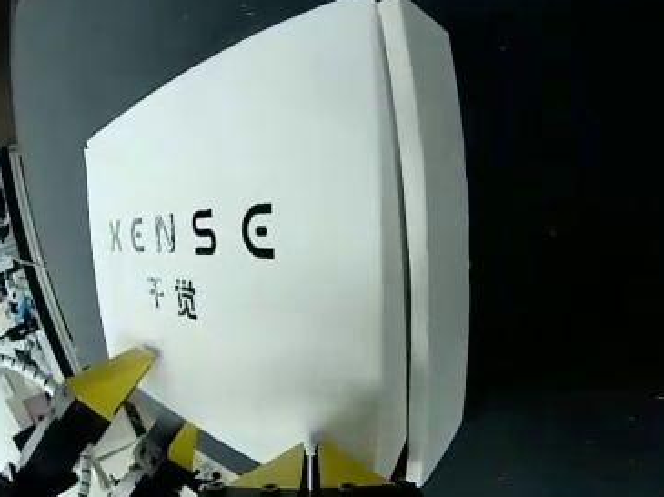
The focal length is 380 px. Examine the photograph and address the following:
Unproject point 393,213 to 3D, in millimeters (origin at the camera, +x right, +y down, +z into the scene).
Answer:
(13, -7, 79)

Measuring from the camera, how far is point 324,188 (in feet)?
0.278

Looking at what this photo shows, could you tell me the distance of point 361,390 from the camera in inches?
3.47

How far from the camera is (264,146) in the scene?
0.092 m

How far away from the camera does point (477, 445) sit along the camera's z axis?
130mm

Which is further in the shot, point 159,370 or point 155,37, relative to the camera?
point 155,37

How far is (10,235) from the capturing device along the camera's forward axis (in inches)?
37.10

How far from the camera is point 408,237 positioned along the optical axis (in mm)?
81

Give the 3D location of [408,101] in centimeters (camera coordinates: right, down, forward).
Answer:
(1.6, -3.1, 7.4)

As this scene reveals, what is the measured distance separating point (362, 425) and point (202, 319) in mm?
65

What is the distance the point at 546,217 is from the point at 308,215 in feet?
0.226

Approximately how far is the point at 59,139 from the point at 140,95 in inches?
8.71

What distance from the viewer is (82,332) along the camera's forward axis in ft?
1.575

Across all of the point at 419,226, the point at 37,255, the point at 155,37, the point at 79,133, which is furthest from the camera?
the point at 37,255

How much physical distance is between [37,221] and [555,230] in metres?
0.687

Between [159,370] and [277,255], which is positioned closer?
[277,255]

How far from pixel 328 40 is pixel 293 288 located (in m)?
0.060

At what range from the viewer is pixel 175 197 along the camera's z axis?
119mm

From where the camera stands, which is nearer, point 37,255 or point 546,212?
point 546,212

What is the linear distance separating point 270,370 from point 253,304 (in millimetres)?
20

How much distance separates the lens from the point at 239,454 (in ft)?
0.854

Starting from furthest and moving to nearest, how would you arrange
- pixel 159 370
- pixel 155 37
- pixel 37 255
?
pixel 37 255 > pixel 155 37 > pixel 159 370

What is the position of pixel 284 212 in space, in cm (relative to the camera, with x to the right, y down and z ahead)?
(-1.1, -0.9, 9.2)
